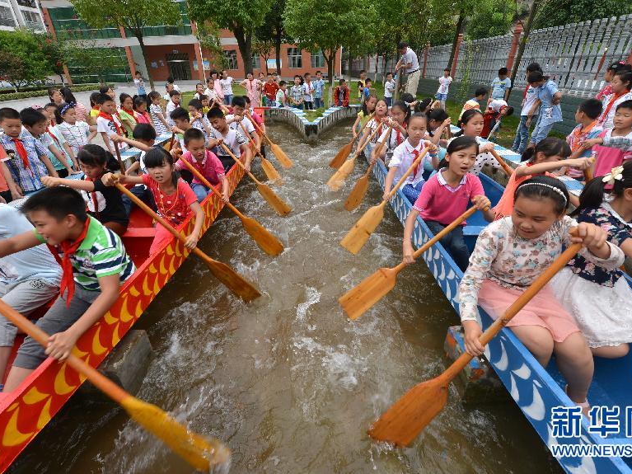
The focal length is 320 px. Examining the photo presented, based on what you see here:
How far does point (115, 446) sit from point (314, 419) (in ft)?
5.32

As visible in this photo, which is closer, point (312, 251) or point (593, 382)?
point (593, 382)

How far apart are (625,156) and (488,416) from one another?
3.82 meters

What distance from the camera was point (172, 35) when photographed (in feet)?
103

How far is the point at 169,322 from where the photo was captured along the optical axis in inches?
148

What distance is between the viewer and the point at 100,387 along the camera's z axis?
6.36 ft

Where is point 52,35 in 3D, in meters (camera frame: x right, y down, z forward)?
(-24.46, -18.70, 29.06)

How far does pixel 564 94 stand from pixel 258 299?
10319 millimetres

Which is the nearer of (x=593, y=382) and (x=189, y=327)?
(x=593, y=382)

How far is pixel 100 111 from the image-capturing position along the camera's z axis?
6499 mm

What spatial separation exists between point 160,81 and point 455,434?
137 ft

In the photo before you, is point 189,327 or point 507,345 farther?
point 189,327

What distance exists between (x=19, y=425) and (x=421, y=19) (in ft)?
65.5

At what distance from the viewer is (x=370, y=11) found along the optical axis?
14681mm

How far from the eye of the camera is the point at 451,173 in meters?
3.43

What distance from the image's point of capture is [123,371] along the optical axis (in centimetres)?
267

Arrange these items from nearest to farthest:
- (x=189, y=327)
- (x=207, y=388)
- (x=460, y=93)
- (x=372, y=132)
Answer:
(x=207, y=388) < (x=189, y=327) < (x=372, y=132) < (x=460, y=93)

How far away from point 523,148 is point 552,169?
5363mm

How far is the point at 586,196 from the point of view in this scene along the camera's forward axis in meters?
2.40

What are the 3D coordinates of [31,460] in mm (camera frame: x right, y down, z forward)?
(-2220, 1741, 2442)

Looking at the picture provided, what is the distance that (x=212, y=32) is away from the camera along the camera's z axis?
2097 centimetres

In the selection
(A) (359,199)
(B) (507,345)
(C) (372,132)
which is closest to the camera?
(B) (507,345)

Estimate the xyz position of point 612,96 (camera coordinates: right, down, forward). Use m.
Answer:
(4.76, -2.26, 5.23)
